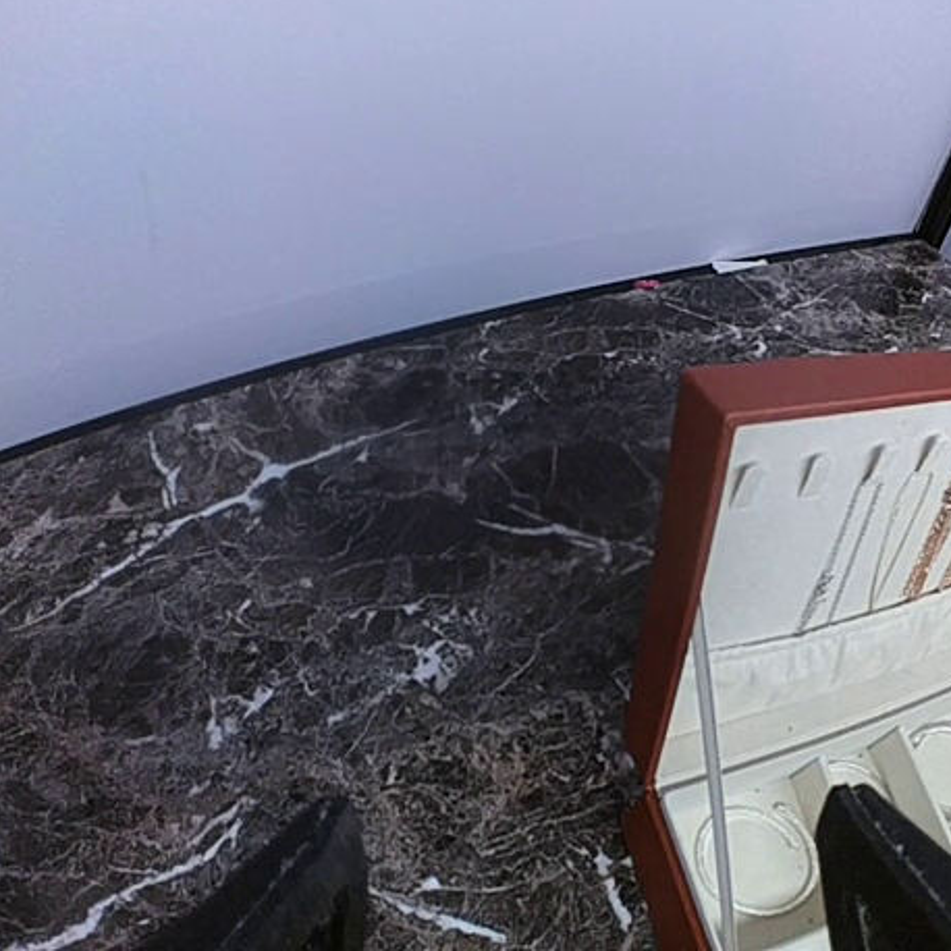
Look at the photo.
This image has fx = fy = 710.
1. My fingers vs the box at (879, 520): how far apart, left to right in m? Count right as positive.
0.106
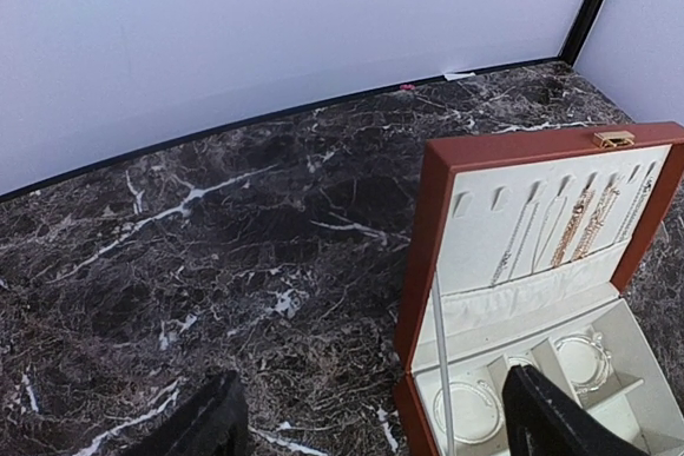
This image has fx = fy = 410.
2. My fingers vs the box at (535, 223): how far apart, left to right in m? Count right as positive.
0.106
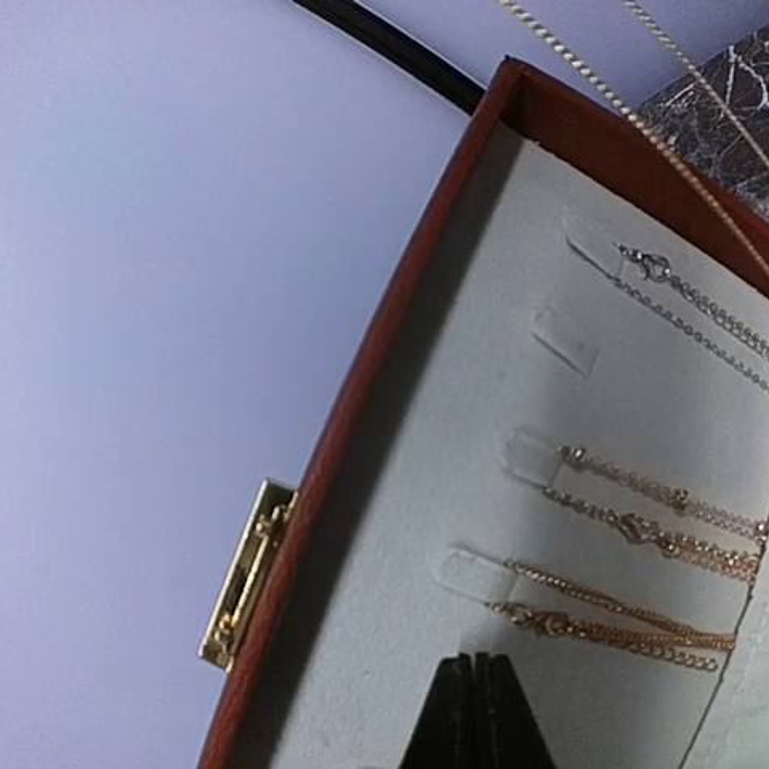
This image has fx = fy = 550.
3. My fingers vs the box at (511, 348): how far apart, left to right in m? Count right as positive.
0.007
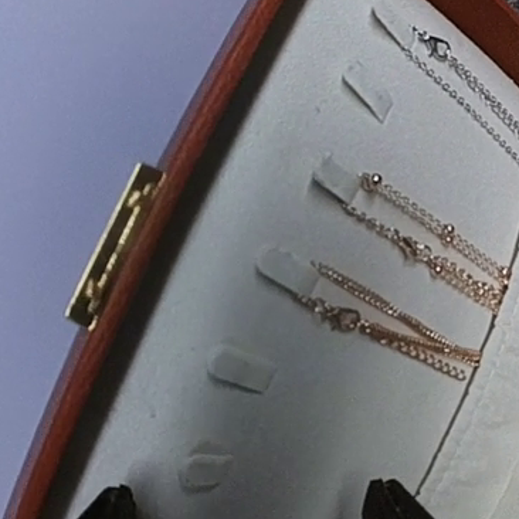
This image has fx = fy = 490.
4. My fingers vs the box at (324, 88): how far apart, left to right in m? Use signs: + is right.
0.018
